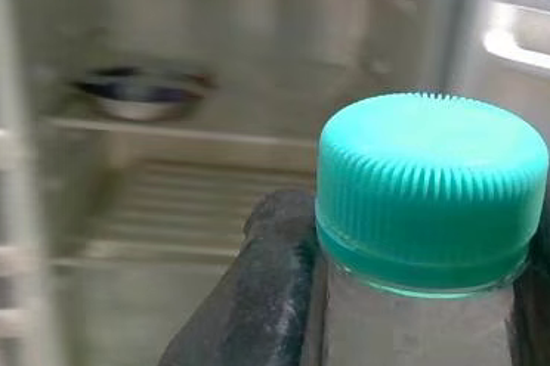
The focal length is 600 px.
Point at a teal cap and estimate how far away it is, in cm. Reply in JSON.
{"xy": [430, 180], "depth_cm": 6.6}
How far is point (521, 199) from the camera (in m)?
0.070
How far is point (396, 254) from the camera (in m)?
0.069
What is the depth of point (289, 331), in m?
0.061
